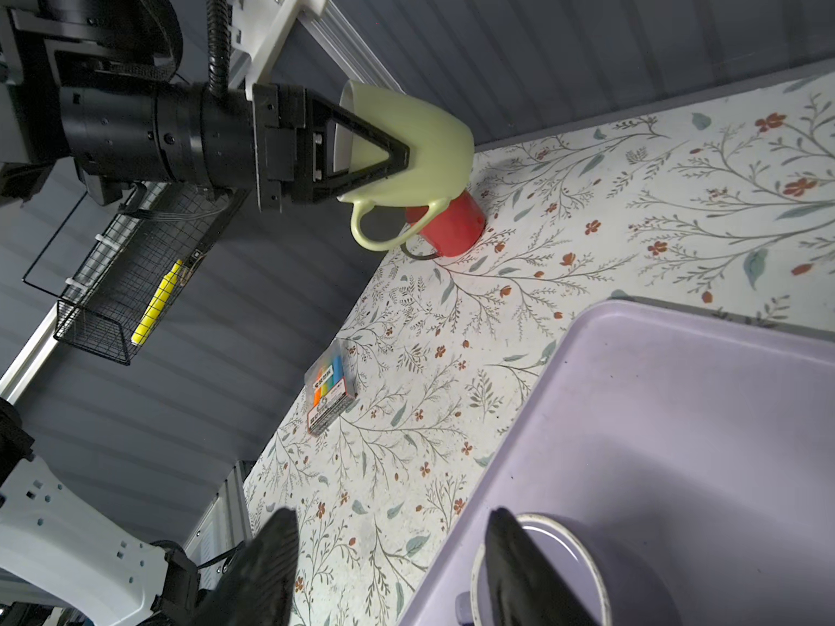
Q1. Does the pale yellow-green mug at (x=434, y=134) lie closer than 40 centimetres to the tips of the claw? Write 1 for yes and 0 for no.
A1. 1

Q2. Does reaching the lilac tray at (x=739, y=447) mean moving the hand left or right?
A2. My answer: right.

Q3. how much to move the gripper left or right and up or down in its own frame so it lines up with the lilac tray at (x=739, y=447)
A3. It's 211 millimetres right and 77 millimetres down.

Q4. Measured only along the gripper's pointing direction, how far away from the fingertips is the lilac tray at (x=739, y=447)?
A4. Roughly 100 millimetres ahead of the tips.

